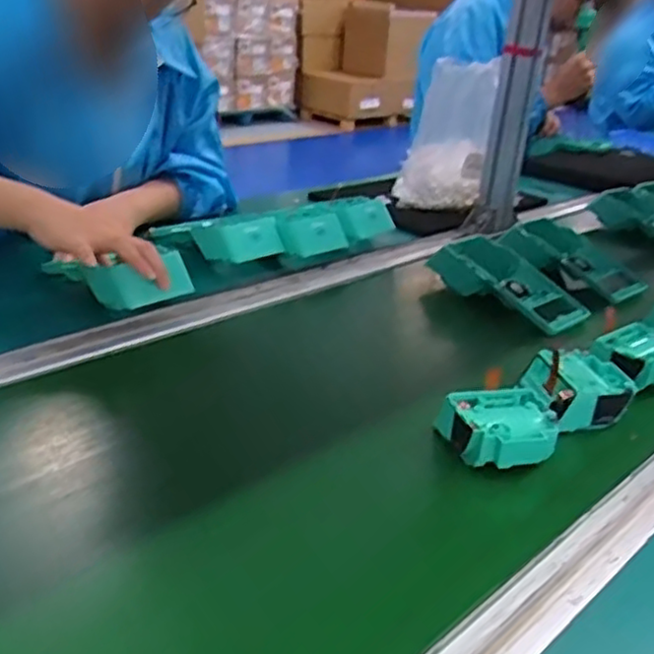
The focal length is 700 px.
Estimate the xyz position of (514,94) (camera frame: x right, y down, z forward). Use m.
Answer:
(0.276, -0.343, 1.029)

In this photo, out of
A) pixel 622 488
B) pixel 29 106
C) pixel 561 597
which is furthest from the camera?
pixel 29 106

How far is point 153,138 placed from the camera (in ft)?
3.094

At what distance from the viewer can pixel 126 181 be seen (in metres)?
0.917

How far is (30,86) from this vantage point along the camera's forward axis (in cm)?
81.7

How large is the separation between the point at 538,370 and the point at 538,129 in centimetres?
122.4

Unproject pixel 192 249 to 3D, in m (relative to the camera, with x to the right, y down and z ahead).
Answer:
(-0.165, -0.095, 0.859)

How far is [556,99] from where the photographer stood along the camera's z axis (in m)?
1.753

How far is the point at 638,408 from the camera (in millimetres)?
601

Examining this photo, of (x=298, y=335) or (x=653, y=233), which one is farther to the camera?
(x=653, y=233)

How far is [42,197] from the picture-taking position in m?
0.662

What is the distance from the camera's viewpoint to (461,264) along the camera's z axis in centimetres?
83.2

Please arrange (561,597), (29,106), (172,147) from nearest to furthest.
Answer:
(561,597), (29,106), (172,147)

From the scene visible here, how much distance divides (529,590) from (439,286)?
0.483 metres

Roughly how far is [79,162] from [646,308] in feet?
2.432

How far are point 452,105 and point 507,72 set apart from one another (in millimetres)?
96

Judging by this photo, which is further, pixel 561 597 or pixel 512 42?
pixel 512 42

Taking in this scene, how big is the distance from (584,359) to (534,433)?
5.95 inches

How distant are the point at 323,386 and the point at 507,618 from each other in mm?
441

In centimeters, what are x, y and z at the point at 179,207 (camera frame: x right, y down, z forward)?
(-21.2, -17.2, 100.6)

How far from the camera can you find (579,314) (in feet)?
2.550

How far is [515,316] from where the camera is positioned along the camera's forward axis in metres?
0.790

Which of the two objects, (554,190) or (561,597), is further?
(554,190)
